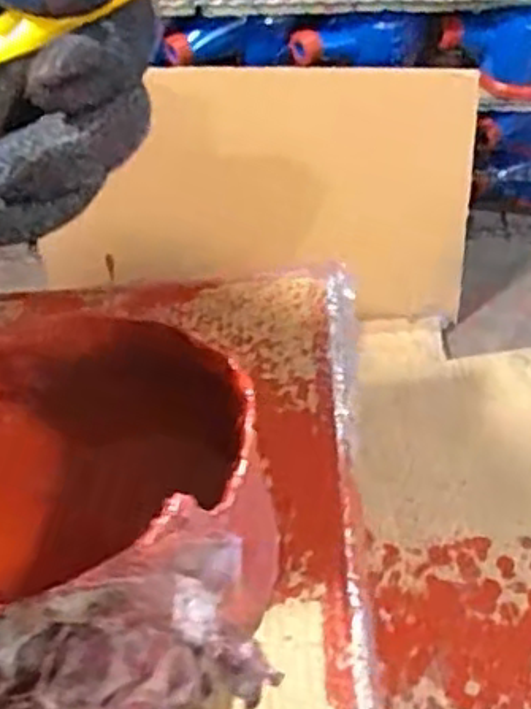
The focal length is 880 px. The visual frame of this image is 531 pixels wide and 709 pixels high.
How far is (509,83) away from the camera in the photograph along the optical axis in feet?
2.349

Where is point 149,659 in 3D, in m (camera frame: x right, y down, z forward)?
(-0.038, 0.101, 0.297)

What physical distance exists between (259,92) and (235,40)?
48 mm

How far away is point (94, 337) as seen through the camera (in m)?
0.438

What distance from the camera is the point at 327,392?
0.515 m

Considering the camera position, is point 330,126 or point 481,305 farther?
point 481,305

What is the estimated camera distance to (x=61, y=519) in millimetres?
449

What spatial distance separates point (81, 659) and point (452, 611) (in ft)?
1.391

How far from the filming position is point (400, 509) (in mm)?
698

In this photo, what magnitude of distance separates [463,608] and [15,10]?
1.790 ft

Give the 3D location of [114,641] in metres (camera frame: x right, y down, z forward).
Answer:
(-0.049, 0.094, 0.292)

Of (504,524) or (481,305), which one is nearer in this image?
(504,524)

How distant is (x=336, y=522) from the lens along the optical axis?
1.534ft

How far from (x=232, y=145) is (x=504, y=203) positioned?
0.325 metres

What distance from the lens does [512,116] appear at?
29.90 inches

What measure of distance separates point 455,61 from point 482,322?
0.256m

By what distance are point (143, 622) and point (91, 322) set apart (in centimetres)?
18.4

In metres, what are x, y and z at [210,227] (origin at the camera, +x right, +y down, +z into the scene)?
(-0.048, -0.113, 0.798)

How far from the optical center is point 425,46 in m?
0.699

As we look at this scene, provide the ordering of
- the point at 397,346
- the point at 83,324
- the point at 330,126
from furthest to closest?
1. the point at 397,346
2. the point at 330,126
3. the point at 83,324

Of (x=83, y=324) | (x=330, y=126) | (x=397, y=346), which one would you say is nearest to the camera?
(x=83, y=324)

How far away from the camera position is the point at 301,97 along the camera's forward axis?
688 millimetres
